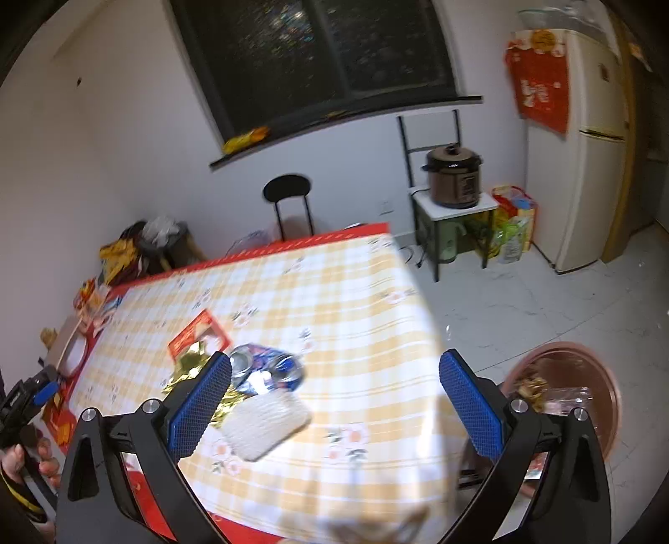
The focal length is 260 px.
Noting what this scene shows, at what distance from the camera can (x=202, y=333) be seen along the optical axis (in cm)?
45.3

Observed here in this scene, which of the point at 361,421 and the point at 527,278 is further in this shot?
the point at 527,278

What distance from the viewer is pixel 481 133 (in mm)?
1158

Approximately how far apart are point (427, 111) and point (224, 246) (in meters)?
1.486

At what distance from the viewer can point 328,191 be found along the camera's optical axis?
1.415 metres

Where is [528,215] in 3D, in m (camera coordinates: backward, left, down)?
(-1.157, -1.147, -0.370)

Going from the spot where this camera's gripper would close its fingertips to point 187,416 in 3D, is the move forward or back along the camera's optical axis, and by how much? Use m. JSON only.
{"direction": "back", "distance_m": 0.062}

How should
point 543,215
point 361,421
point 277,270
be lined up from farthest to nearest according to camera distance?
point 543,215
point 277,270
point 361,421

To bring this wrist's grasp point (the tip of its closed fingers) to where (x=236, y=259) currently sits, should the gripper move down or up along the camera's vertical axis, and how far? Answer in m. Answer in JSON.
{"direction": "up", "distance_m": 0.093}

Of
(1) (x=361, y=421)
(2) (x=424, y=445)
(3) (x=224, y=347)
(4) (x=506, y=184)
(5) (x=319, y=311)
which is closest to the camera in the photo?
(2) (x=424, y=445)

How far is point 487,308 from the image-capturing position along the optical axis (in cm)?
115.3

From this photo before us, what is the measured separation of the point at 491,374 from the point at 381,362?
894 mm

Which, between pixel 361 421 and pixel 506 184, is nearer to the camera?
pixel 361 421

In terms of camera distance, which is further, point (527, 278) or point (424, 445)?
point (527, 278)

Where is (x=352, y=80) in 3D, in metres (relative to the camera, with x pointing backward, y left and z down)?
(-1.104, -0.108, -1.080)

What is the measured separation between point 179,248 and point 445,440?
67.70 inches

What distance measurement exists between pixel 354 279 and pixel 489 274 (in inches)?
46.36

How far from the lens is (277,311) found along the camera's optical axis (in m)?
0.505

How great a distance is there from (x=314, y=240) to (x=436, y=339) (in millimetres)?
416

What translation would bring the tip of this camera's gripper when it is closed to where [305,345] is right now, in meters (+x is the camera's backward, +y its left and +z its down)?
(-0.295, 0.047, 0.077)

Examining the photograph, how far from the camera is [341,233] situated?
0.646 m

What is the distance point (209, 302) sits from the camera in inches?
23.69

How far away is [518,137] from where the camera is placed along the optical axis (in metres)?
1.135

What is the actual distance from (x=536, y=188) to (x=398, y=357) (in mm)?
1526

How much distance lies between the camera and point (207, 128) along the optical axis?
110.1 centimetres

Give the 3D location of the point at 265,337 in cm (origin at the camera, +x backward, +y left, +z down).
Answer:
(-46.4, 12.7, 11.0)

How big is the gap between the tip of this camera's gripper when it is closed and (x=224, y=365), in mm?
56
